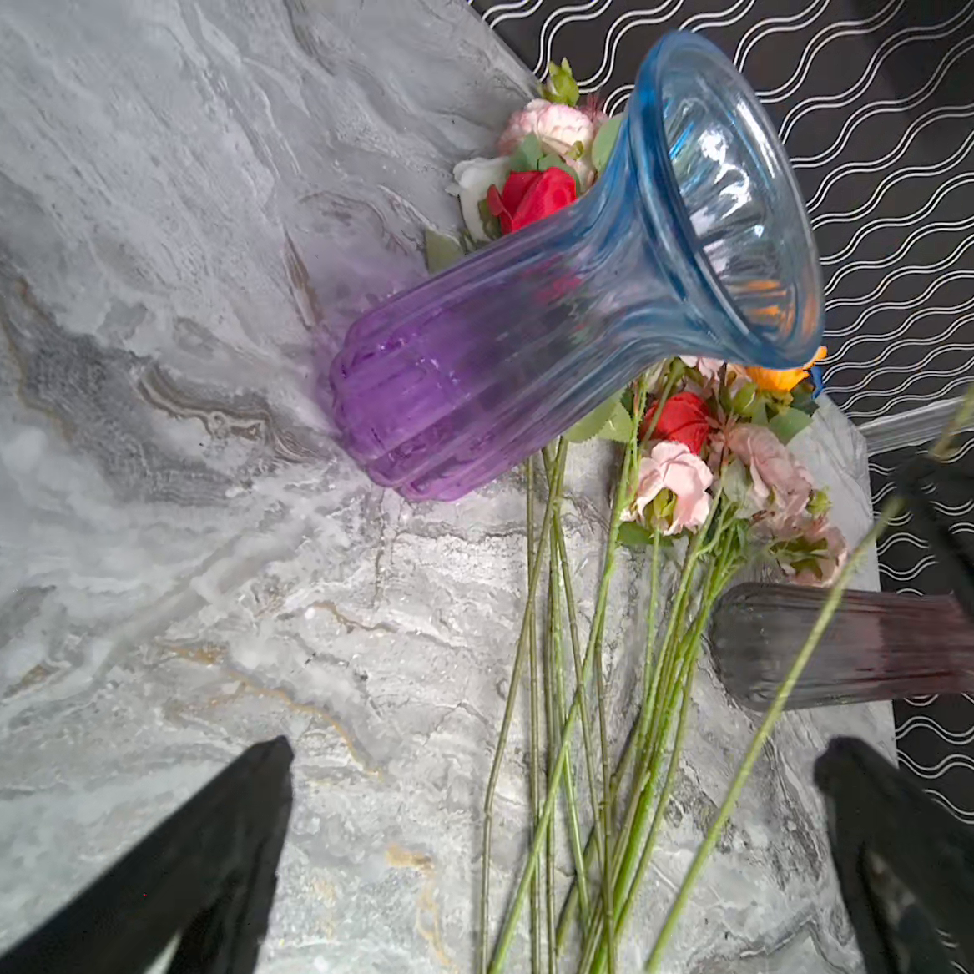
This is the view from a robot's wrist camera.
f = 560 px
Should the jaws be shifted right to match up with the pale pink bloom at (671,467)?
yes

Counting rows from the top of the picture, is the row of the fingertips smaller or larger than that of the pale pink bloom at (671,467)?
larger

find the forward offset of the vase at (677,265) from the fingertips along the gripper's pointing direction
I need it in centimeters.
9.0

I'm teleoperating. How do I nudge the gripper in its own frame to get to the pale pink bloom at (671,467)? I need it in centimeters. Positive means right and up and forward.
[+8.7, -9.9, +31.4]

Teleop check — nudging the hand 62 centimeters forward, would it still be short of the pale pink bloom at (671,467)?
no

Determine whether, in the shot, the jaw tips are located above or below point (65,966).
above

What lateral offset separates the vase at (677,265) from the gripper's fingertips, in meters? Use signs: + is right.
+0.032

